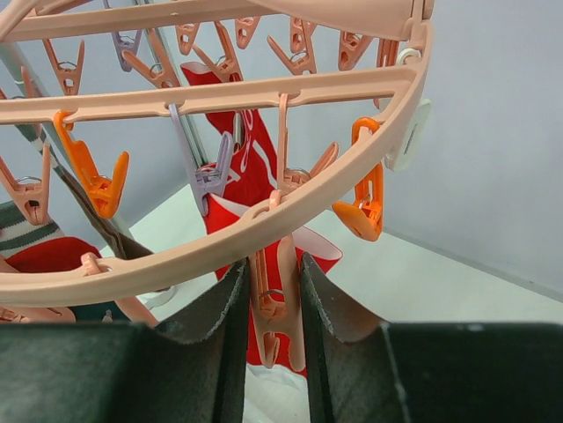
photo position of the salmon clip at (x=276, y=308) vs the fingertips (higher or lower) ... Lower.
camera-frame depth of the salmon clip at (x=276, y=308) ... 14.0 centimetres.
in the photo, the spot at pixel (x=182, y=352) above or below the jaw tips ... Below.
